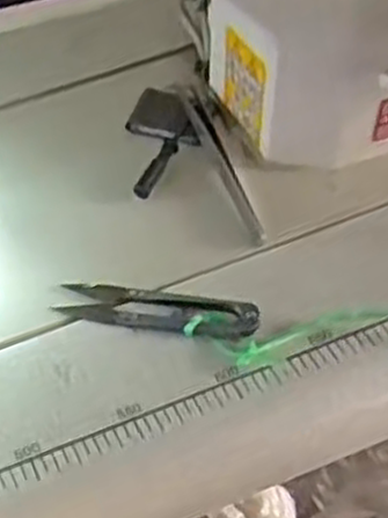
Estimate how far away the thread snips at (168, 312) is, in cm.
42.7
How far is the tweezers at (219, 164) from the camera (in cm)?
48.0
